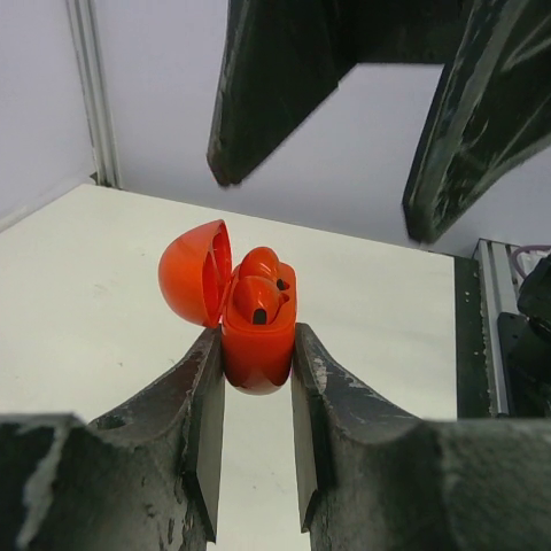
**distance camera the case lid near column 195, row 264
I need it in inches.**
4.6 inches

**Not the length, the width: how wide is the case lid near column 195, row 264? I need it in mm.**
22 millimetres

